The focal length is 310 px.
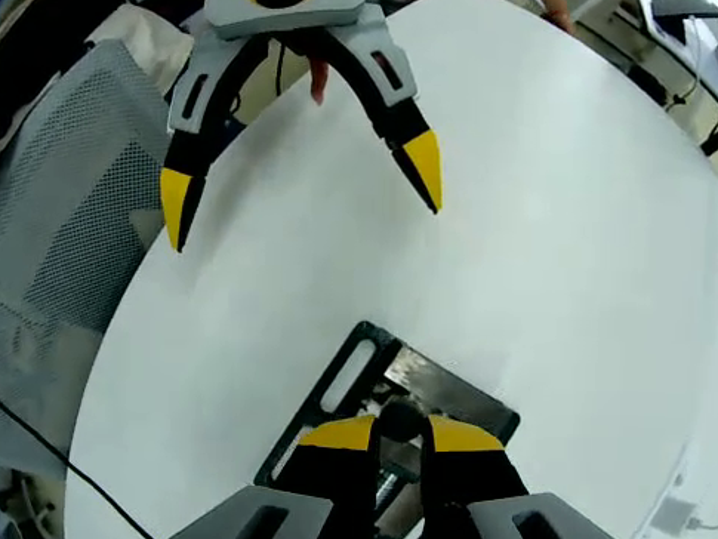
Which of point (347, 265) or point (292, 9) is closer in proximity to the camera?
point (292, 9)

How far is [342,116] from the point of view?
25.0cm

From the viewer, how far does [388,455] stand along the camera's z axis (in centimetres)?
14.9

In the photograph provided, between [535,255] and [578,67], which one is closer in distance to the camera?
[535,255]

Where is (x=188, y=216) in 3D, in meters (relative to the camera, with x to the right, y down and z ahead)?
(-0.099, -0.030, 0.161)

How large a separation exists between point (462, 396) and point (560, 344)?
0.11 meters

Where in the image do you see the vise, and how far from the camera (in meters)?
(348, 373), 0.201 meters

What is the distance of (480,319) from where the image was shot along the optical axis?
0.682ft

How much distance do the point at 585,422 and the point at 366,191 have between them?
26.0 centimetres

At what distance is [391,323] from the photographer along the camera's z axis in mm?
209

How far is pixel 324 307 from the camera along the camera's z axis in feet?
0.70

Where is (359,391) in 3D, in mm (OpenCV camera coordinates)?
(-1, 78, 190)

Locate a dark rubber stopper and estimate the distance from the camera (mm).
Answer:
(401, 416), 120 mm

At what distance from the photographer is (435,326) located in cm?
20.8

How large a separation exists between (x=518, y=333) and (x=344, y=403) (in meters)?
0.13

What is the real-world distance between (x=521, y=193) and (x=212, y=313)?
0.858 feet

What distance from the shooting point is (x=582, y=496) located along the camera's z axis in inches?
6.57

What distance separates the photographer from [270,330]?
0.21 metres

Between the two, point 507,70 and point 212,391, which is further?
point 507,70
